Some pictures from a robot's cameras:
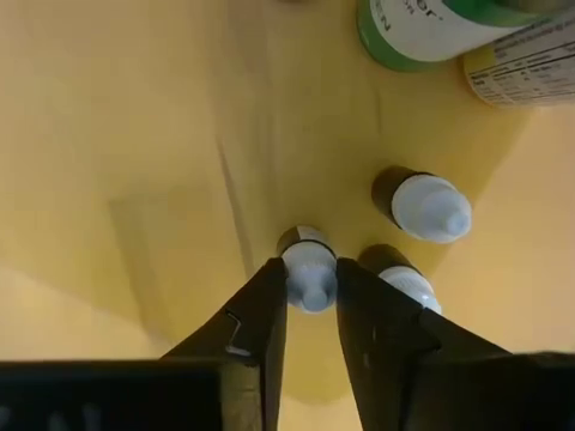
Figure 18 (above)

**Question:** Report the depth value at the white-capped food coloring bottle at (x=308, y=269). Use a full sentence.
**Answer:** From the lens, the white-capped food coloring bottle at (x=308, y=269) is about 4.1 in away.

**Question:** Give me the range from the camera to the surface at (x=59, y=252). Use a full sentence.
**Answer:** The surface at (x=59, y=252) appears at a camera distance of 5.6 in.

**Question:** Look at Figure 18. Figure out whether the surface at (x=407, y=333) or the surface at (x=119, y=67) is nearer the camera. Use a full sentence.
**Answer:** Comparing the surface at (x=119, y=67) with the surface at (x=407, y=333), the nearer to the camera is the surface at (x=407, y=333).

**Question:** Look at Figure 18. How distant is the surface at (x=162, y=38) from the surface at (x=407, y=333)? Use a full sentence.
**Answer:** The distance from the surface at (x=407, y=333) to the surface at (x=162, y=38) is 4.6 in.

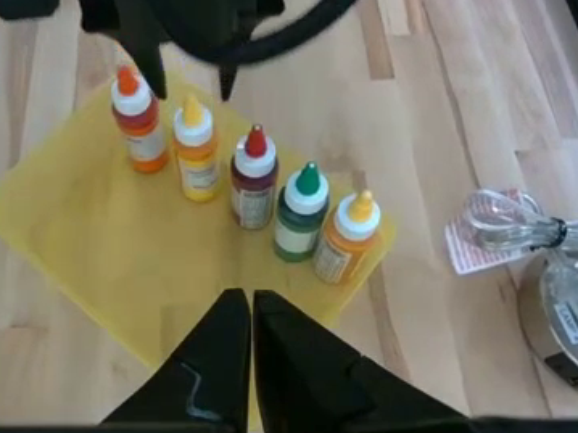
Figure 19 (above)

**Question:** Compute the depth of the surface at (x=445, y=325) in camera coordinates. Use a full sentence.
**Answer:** From the lens, the surface at (x=445, y=325) is about 16.4 in away.

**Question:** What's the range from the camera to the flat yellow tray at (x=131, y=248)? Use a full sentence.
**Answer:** Relative to the camera, the flat yellow tray at (x=131, y=248) sits at a depth of 16.5 in.

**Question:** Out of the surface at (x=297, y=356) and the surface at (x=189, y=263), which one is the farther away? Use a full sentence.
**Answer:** When the surface at (x=297, y=356) and the surface at (x=189, y=263) are compared by camera distance, the farther is the surface at (x=189, y=263).

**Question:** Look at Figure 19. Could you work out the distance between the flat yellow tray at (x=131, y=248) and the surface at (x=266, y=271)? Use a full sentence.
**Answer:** Between the flat yellow tray at (x=131, y=248) and the surface at (x=266, y=271), the distance is 4.4 in.

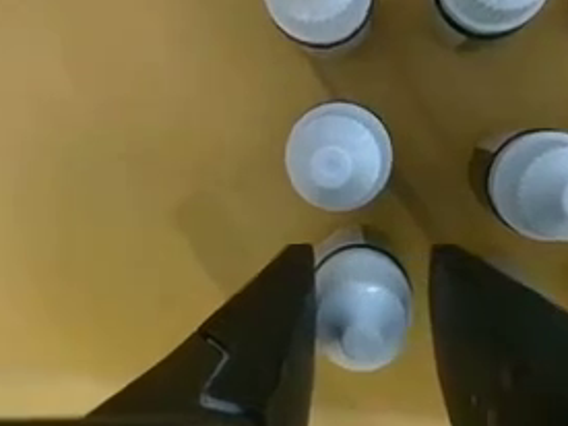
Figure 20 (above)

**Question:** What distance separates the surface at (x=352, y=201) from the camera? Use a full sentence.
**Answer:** The surface at (x=352, y=201) lies at roughly 4.0 in from the camera.

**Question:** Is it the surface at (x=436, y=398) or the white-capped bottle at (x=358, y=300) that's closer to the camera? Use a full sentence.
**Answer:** Out of the surface at (x=436, y=398) and the white-capped bottle at (x=358, y=300), closest to the camera is the white-capped bottle at (x=358, y=300).

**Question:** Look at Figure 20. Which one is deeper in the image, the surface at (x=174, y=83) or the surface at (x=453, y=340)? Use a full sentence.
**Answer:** Of the surface at (x=453, y=340) and the surface at (x=174, y=83), the more remote from the camera is the surface at (x=174, y=83).

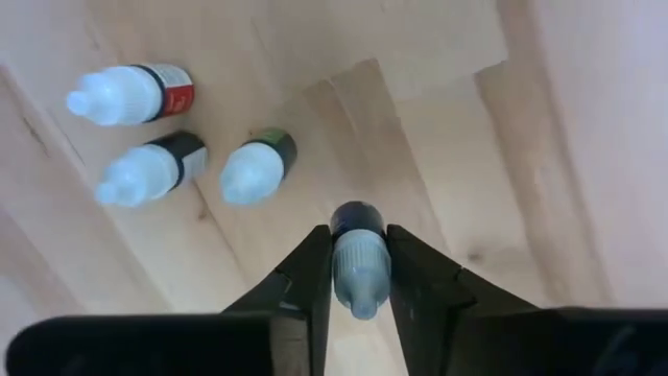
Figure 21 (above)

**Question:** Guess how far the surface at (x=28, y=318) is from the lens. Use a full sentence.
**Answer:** Judging by eye, the surface at (x=28, y=318) is 6.9 in from the camera.

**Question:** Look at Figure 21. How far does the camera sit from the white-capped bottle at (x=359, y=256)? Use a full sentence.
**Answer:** The white-capped bottle at (x=359, y=256) lies at roughly 3.5 in from the camera.

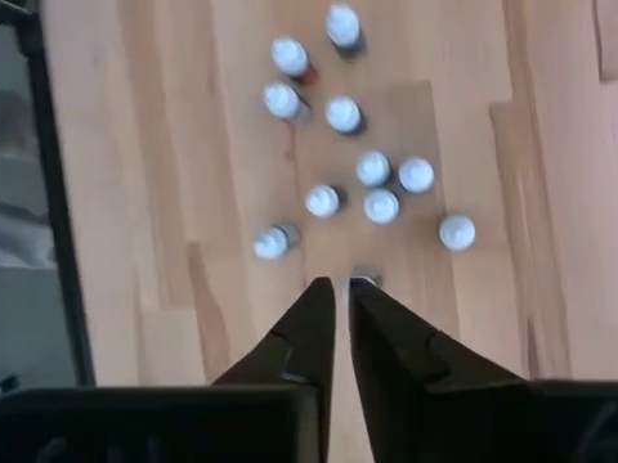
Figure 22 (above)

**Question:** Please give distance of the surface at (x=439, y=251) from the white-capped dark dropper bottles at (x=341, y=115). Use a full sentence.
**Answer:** The straight-line distance between the surface at (x=439, y=251) and the white-capped dark dropper bottles at (x=341, y=115) is 4.0 in.

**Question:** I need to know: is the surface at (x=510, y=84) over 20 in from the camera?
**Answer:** nope

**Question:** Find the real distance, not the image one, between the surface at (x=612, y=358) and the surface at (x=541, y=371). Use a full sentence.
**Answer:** The real-world distance between the surface at (x=612, y=358) and the surface at (x=541, y=371) is approximately 1.5 in.

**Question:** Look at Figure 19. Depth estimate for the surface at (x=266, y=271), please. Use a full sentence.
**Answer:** Along the camera's viewing axis, the surface at (x=266, y=271) is 16.6 in out.

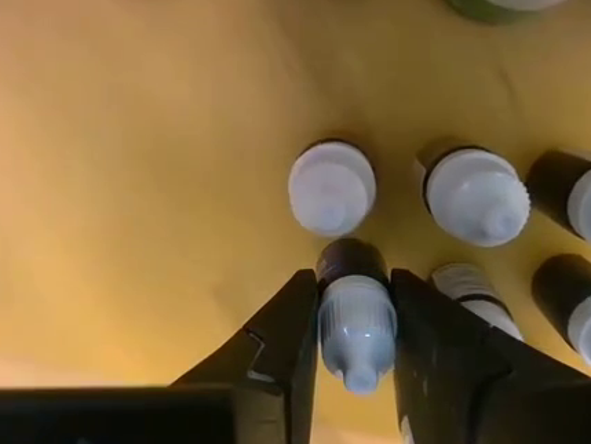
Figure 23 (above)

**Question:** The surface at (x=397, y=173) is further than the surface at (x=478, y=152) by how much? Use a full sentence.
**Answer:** The difference in camera distance, the surface at (x=397, y=173) minus the surface at (x=478, y=152), is 1.4 in.

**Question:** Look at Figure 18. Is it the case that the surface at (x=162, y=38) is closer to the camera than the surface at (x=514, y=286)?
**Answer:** yep

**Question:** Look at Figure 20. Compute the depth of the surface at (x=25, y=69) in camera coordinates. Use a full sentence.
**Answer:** Relative to the camera, the surface at (x=25, y=69) sits at a depth of 5.9 in.

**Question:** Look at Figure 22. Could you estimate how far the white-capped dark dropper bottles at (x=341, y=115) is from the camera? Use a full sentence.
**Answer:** Relative to the camera, the white-capped dark dropper bottles at (x=341, y=115) sit at a depth of 8.7 in.

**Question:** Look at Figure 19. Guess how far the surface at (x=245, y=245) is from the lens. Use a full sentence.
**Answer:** The z-distance from the camera to the surface at (x=245, y=245) is 16.9 in.

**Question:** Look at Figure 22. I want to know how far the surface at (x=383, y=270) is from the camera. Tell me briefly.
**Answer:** The depth at the surface at (x=383, y=270) is 10.4 in.

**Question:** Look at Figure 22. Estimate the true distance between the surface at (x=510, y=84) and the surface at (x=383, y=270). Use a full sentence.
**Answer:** The distance of the surface at (x=510, y=84) from the surface at (x=383, y=270) is about 5.2 in.

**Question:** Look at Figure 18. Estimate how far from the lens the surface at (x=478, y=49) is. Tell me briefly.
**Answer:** The surface at (x=478, y=49) is at a depth of 4.4 in.

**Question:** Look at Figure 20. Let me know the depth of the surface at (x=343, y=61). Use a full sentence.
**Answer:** The distance from the camera to the surface at (x=343, y=61) is 5.5 in.

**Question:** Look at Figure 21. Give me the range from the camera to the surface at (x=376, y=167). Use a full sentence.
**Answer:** The range from the camera to the surface at (x=376, y=167) is 5.4 in.

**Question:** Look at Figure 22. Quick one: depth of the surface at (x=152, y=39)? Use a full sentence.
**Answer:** From where the picture was taken, the surface at (x=152, y=39) is about 11.5 in away.

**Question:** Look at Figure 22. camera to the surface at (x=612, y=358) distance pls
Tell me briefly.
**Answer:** The surface at (x=612, y=358) is at a depth of 9.2 in.

